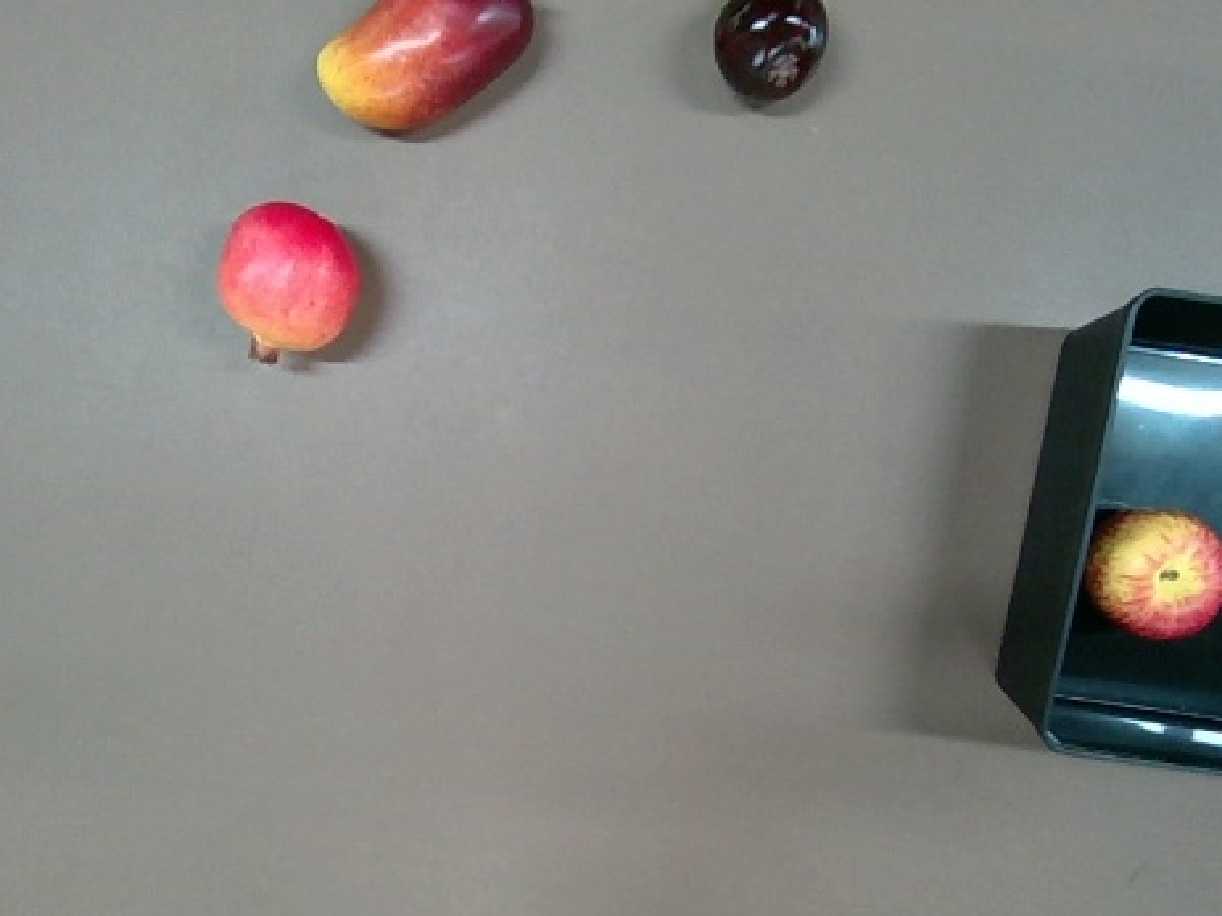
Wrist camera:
1. Nudge the uniformly red round fruit at (286, 262) a little leftward in the picture: are the apple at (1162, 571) and the uniformly red round fruit at (286, 262) then closer together or further apart?
A: further apart
B: closer together
A
2. Counting objects from the left edge of the photo, would the uniformly red round fruit at (286, 262) be counted before the apple?
A: yes
B: no
A
3. To tow the box at (1196, 405) closer to the centre of the photo, which side of it should the rope be tied to, left or right?
A: left
B: right
A
4. Which side border of the image, left or right, has more space between it and the box at (1196, 405)?
A: right
B: left
B
